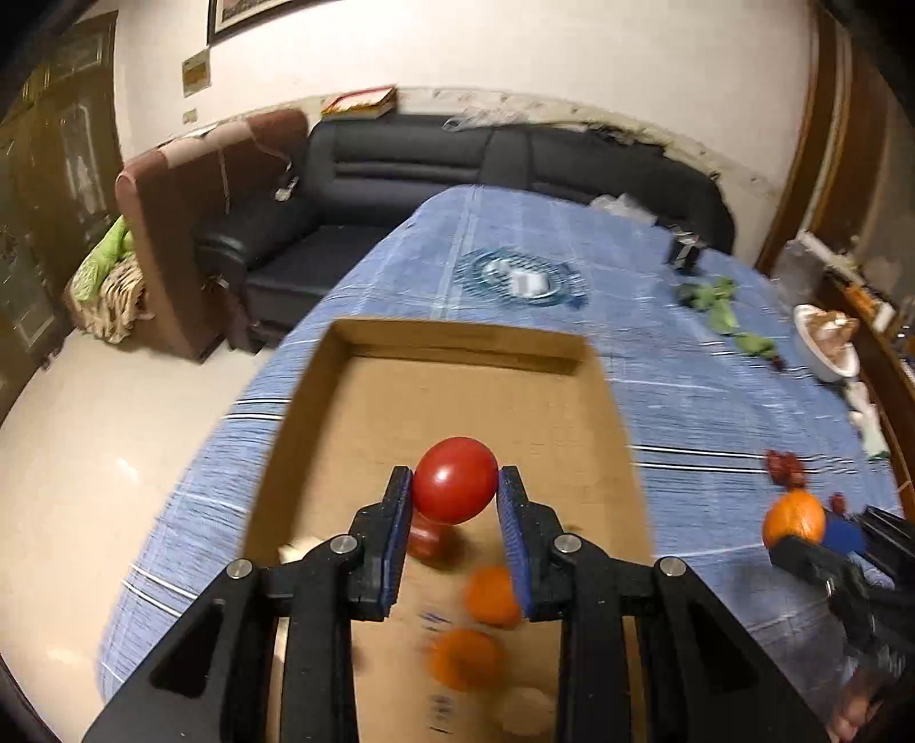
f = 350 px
Operator: Quick check: is the cherry tomato at pixel (456,478) less than 15 millimeters wide?
Robot: No.
Operator: How should the cherry tomato at pixel (456,478) be displaced, using the camera's left/right, up/down and forward/back directions, so that it sits where the shallow cardboard box at pixel (382,390) is? Report lengths in mm. Use signs: + is left and up and forward.
Robot: +54, +26, +146
